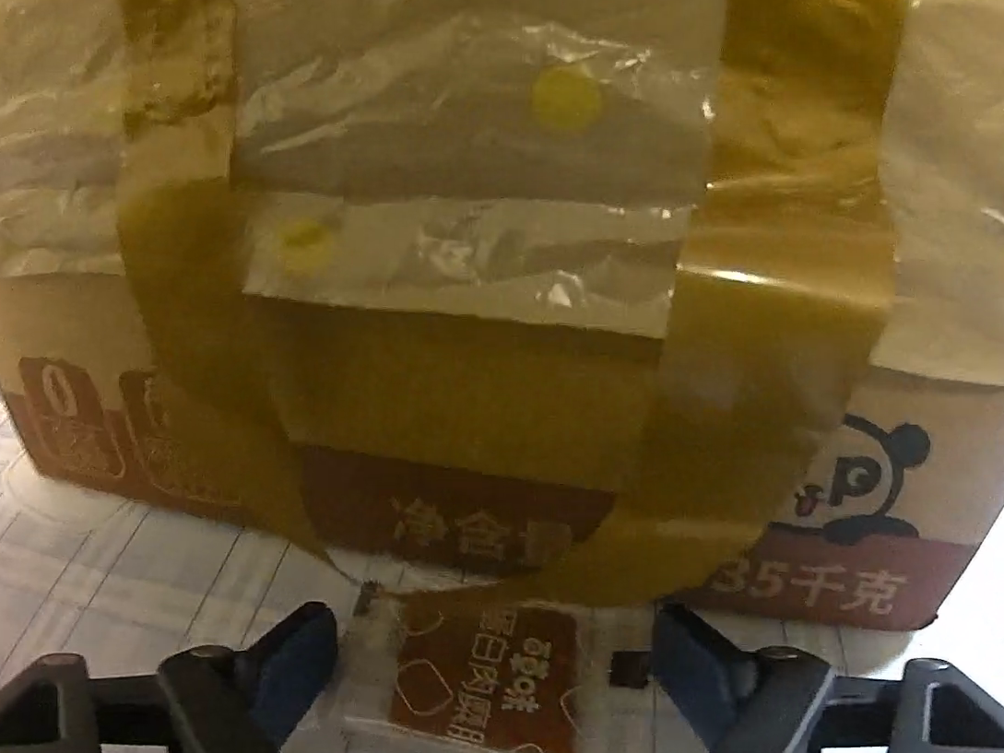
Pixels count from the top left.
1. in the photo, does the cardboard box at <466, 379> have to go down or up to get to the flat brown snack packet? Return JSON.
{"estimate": "down"}
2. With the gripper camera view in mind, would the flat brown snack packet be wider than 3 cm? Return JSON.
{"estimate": true}
